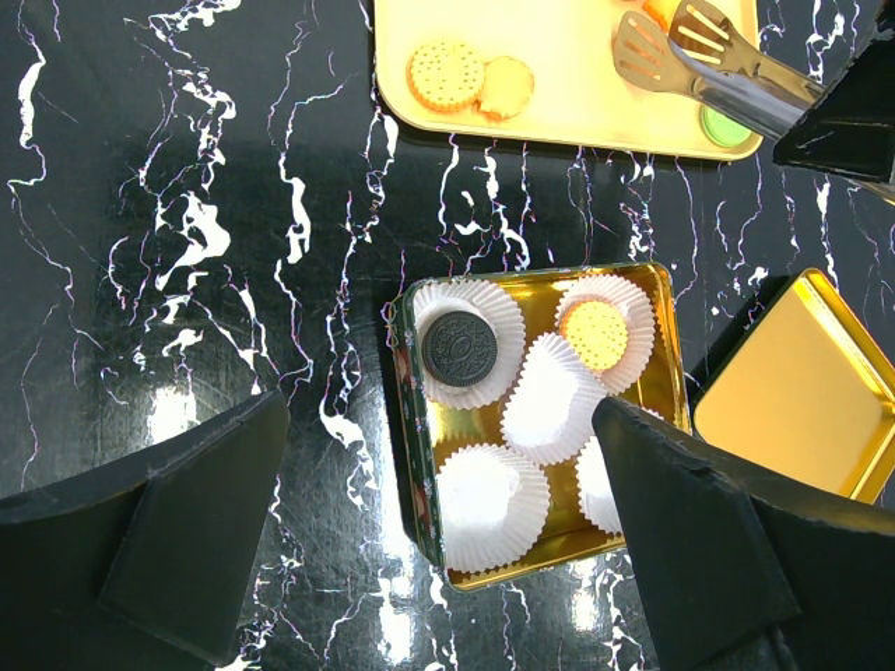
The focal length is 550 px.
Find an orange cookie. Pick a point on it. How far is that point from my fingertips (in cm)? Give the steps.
Where the fingertips would meet: at (442, 411), depth ≈ 14.9 cm
Orange cookie: at (445, 70), depth ≈ 34.3 cm
Ahead = object depth − fingertip depth = 34.3 − 14.9 = 19.4 cm
Right of the fingertips ≈ -0.1 cm
Down from the fingertips ≈ -19.0 cm
Total distance = √(ahead² + right² + down²) = √(19.4² + (-0.1)² + (-19.0)²) = 27.2 cm
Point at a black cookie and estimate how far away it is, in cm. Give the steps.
Position in the image: (457, 343)
Edge pixels: (460, 312), (460, 386)
Size in pixels = 386 − 312 = 74 px
Real size ≈ 4.5 cm
Depth = focal length × real size ÷ size in pixels = 550 × 4.5 ÷ 74 = 33.4 cm
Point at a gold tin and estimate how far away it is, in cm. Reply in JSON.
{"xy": [464, 425], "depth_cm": 32.7}
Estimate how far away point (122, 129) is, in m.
0.30
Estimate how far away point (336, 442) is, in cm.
32.5
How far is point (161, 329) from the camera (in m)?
0.30
